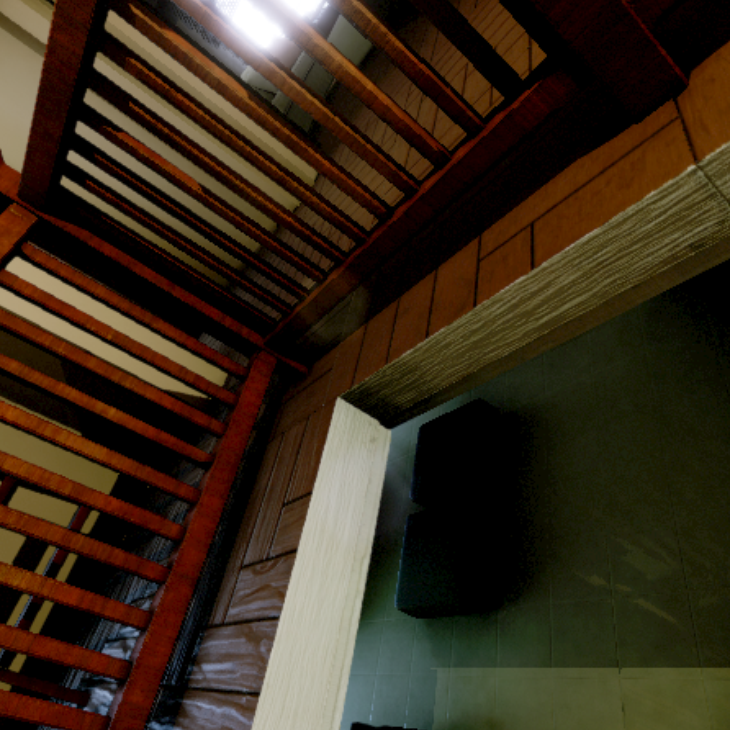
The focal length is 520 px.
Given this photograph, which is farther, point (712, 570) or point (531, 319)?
point (712, 570)

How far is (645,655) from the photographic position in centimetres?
327

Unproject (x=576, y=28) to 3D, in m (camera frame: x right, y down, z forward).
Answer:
(0.34, -0.53, 0.87)

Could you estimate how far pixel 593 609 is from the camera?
368 centimetres

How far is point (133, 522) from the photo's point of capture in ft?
4.01

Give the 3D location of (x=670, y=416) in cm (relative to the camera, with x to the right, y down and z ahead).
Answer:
(230, 40, 402)

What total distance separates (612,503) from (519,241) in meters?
3.57

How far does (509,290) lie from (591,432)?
3915 millimetres

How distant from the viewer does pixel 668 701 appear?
9.99ft

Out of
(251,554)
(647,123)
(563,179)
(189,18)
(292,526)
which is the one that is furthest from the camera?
(189,18)

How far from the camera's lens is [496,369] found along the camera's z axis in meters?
1.22

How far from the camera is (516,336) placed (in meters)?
1.13

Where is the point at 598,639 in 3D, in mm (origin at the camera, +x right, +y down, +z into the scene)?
(1588, 1876, 3546)

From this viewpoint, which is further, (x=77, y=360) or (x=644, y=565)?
(x=644, y=565)

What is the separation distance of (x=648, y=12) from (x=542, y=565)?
4.10 m

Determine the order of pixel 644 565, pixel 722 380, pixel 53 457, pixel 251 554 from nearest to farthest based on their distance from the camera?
pixel 251 554 → pixel 53 457 → pixel 644 565 → pixel 722 380

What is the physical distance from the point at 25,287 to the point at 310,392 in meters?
0.80

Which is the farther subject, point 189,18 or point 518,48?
point 189,18

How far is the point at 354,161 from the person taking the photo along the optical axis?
115 inches

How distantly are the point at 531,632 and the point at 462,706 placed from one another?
2.77ft

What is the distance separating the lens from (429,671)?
4.52 meters

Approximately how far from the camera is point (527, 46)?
5.32 feet

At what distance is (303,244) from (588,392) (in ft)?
10.3
